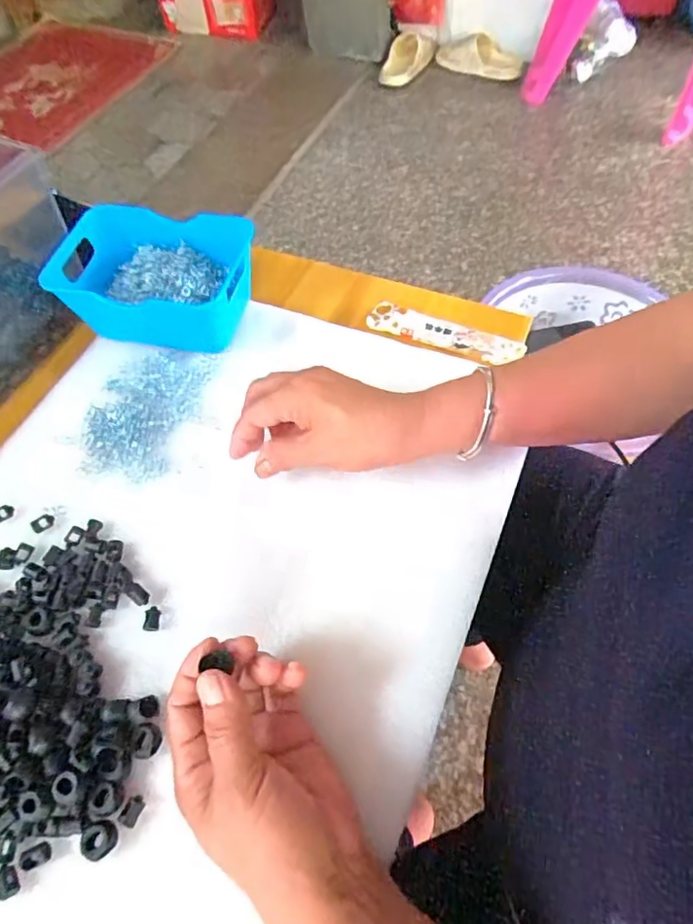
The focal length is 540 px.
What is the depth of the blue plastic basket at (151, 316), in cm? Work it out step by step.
Endpoints: (39, 274), (250, 294)
Real size ~ 17.6 cm
Apparent size = sqrt((250 - 39)**2 + (294 - 274)**2) = 212 px
Distance = focal length * real size / apparent size = 540 * 17.6 / 212 = 44.8 cm
